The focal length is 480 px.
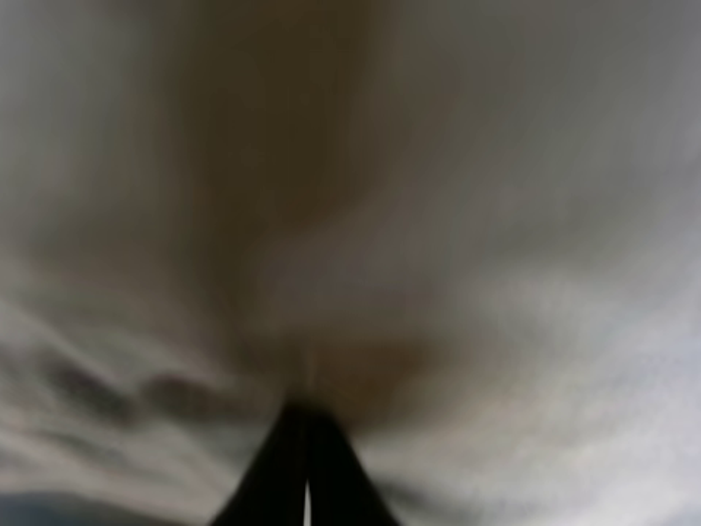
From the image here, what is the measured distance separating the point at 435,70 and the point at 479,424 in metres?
0.06

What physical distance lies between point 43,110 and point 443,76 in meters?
0.06

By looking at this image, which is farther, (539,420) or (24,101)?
(539,420)

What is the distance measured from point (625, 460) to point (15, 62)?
12.0cm

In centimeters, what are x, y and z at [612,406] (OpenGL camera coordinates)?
(4.5, -2.5, -8.6)

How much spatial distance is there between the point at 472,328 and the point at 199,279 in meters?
0.04

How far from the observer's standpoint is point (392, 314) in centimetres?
7.8

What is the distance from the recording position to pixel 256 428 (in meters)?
0.09

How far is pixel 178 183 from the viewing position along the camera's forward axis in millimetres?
67

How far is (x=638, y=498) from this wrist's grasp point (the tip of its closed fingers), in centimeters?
6.7

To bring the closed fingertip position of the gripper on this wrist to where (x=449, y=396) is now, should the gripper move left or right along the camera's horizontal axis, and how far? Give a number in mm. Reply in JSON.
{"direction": "right", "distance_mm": 26}

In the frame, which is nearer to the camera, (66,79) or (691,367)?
(66,79)

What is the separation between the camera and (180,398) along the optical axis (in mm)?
87

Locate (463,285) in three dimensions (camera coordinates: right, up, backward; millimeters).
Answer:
(17, -4, -75)

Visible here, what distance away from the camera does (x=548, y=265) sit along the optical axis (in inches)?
2.89

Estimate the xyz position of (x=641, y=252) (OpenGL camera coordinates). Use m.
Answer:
(0.042, 0.002, -0.073)

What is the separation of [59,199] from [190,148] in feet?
0.07

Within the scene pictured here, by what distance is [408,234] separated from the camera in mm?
71

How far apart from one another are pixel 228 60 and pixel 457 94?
30mm

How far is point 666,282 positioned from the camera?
0.246 ft

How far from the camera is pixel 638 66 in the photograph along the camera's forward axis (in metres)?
0.06

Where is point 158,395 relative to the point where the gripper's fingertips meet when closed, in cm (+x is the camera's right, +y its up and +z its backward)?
(-2.7, 0.9, 0.8)

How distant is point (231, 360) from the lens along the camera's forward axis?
0.08 m
